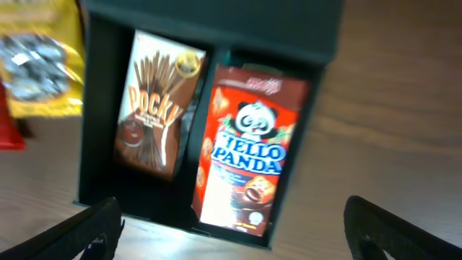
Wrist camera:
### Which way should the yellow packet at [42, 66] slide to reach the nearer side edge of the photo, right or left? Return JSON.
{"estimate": "left"}

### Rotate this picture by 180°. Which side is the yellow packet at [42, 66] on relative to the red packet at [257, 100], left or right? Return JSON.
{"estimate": "right"}

